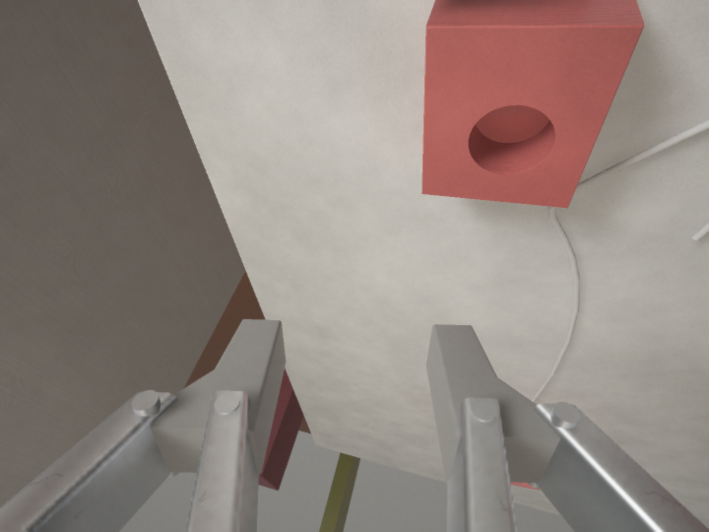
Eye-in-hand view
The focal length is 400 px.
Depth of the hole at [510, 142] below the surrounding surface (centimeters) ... 2
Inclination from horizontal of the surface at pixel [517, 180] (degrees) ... 0
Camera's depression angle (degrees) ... 35
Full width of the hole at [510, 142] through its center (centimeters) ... 3
